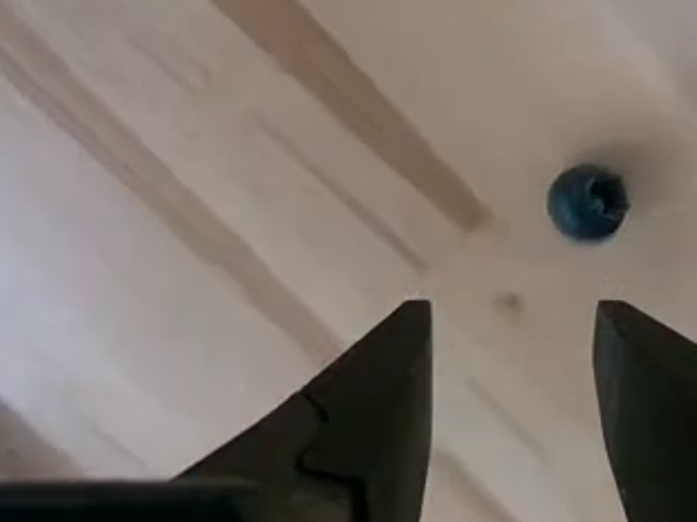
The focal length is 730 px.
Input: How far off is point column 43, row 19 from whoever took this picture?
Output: 152 millimetres
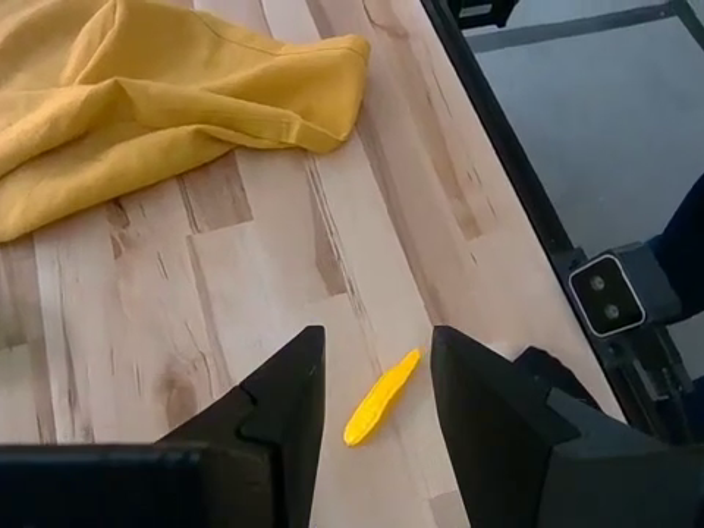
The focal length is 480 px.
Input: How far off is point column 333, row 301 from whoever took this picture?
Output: 296 millimetres
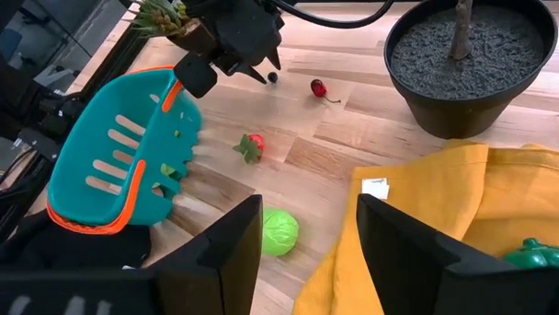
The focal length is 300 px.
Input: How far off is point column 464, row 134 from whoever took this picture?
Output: 288 millimetres
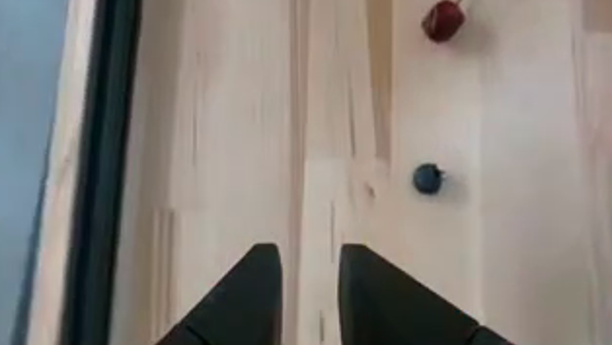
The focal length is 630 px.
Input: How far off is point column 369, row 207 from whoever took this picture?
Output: 320 millimetres
